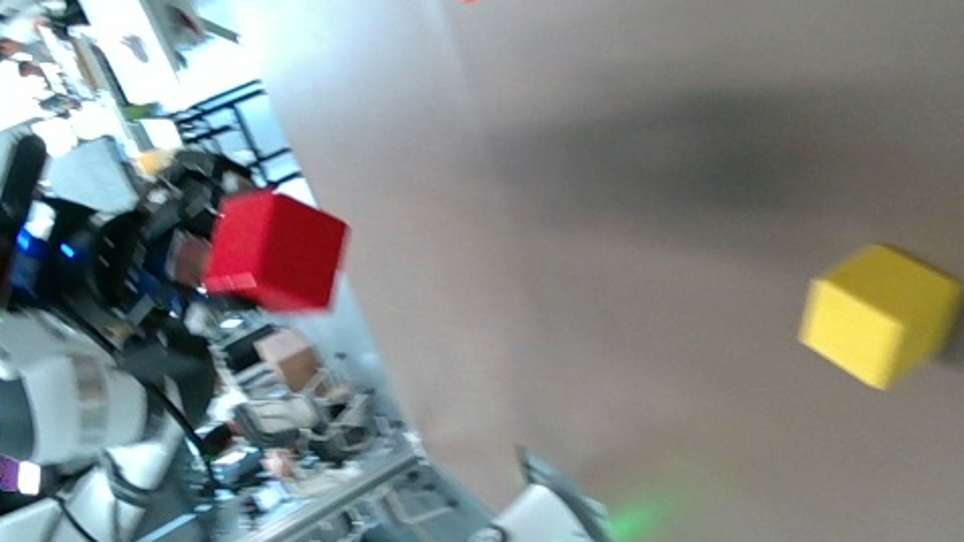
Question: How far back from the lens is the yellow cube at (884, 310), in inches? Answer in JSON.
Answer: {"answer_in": 15.2}

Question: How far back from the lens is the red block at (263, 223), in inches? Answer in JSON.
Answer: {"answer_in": 15.4}

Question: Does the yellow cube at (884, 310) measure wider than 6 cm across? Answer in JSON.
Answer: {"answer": true}

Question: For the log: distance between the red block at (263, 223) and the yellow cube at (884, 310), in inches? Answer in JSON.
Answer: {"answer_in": 12.3}

